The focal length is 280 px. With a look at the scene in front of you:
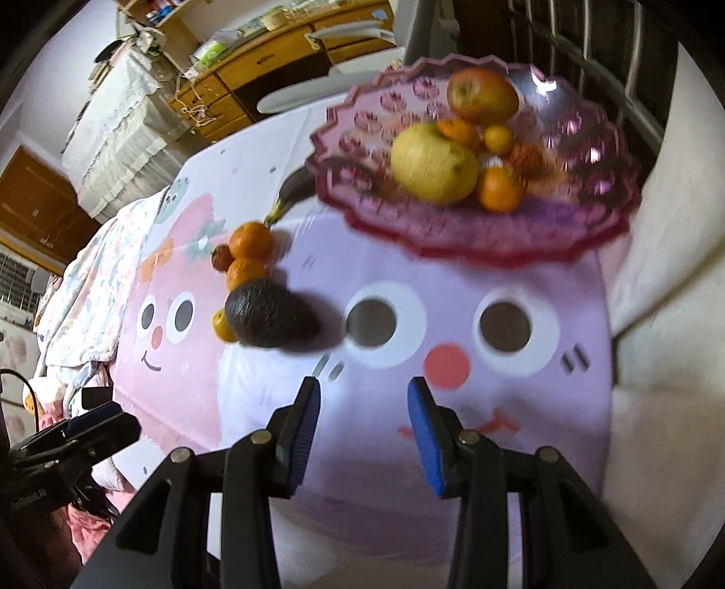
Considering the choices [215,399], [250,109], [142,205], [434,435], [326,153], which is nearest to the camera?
[434,435]

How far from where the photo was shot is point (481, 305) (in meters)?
0.19

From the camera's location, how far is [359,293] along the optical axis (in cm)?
22.7

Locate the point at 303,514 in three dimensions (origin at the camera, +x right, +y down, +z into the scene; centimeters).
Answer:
(-5.0, 17.0, 18.4)

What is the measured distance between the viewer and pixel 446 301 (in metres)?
0.20

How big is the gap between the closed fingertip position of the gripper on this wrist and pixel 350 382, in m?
0.08

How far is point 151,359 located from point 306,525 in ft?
1.00

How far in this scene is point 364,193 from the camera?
19.7 cm

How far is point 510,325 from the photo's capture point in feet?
0.59

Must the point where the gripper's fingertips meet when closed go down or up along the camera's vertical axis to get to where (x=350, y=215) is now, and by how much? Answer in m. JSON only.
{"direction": "up", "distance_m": 0.095}

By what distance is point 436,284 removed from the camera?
20.8 centimetres

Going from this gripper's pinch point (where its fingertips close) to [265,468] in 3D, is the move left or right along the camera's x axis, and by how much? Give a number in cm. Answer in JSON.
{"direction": "left", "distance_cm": 3.0}

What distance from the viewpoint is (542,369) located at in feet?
0.54

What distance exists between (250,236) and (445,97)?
25.9 cm

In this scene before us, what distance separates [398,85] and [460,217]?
17.6 cm

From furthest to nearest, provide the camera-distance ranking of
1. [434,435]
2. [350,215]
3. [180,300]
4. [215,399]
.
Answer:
1. [180,300]
2. [215,399]
3. [350,215]
4. [434,435]

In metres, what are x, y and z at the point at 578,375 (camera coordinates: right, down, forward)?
(0.155, 0.046, 0.151)

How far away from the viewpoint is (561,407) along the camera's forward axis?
0.492ft

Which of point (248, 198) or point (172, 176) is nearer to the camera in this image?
point (248, 198)

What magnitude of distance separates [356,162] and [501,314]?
0.17 metres

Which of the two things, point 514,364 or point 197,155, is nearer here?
point 514,364

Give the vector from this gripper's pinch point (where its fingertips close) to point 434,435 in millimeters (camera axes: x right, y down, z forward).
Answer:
(21, 3, -49)

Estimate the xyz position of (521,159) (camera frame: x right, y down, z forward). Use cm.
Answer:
(13.9, -13.4, 18.8)

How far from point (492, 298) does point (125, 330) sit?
551 millimetres

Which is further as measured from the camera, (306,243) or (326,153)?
(306,243)

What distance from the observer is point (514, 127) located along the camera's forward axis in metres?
0.20

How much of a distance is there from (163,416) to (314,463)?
22.8 centimetres
